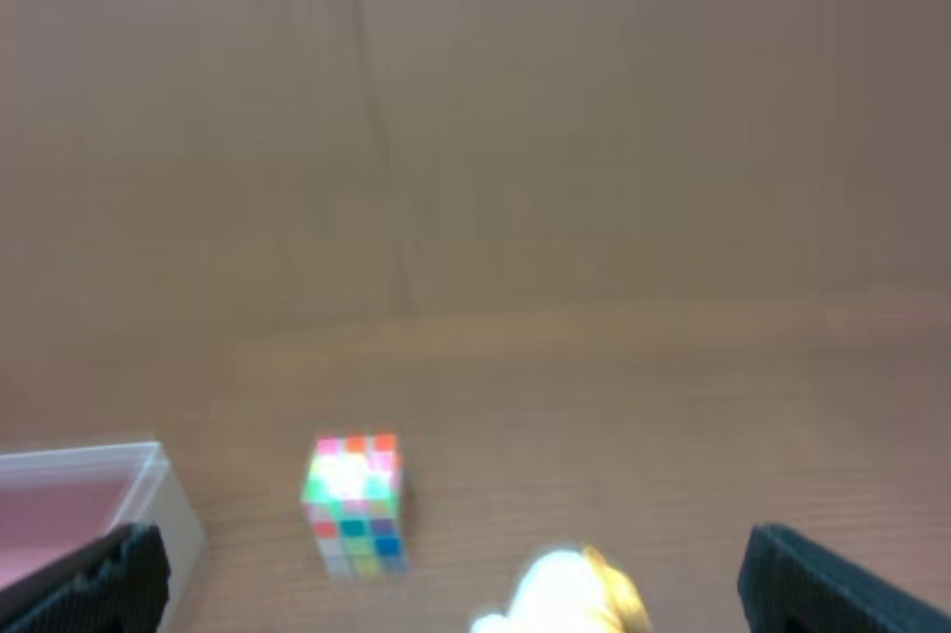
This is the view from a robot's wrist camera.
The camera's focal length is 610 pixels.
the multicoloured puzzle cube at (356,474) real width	0.06 m
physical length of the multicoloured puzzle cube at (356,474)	0.09 m
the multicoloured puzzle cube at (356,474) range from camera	0.39 m
